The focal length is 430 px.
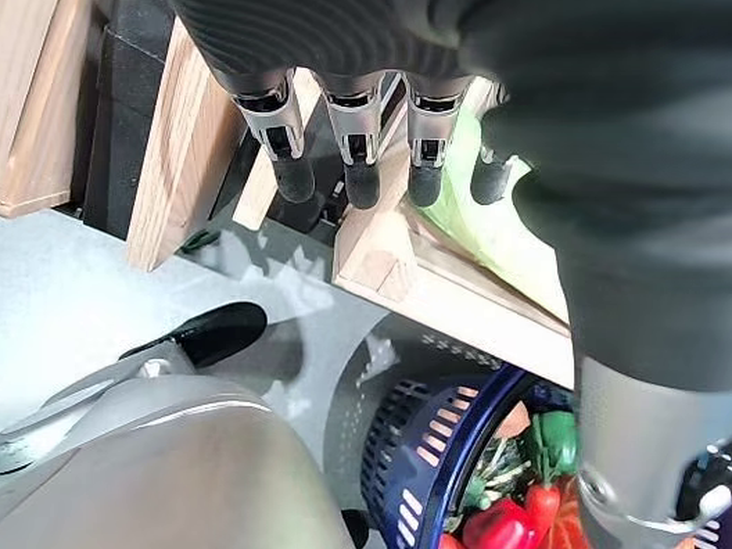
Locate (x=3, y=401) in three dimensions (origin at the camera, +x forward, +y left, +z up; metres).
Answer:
(0.581, 0.460, -0.163)

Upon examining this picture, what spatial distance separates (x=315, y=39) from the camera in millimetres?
76

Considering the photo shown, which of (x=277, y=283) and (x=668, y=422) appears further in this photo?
(x=277, y=283)

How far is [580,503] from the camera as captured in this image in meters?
0.078

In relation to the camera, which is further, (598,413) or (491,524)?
(491,524)

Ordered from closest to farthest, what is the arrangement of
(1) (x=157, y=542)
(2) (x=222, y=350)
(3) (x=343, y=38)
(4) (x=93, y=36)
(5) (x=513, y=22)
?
(5) (x=513, y=22) → (3) (x=343, y=38) → (1) (x=157, y=542) → (4) (x=93, y=36) → (2) (x=222, y=350)

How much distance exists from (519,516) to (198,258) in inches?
21.76

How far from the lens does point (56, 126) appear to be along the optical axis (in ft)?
0.906

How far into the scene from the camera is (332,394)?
690 mm

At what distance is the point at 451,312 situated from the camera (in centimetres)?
28.9

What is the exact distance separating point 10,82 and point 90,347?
1.533ft

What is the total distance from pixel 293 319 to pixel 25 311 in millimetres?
338

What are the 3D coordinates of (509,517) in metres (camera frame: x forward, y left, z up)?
(0.502, -0.172, -0.293)

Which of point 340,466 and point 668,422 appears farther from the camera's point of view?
point 340,466

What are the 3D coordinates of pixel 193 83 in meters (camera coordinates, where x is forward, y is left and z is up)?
(0.207, 0.077, 0.085)

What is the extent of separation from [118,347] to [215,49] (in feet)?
2.082

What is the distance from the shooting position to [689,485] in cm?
6.0

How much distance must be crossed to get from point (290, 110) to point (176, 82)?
0.366ft

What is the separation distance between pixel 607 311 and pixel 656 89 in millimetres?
27

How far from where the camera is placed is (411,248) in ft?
0.897

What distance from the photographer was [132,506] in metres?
0.162

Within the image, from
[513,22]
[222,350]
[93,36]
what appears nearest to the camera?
[513,22]

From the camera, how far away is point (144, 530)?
0.151 m
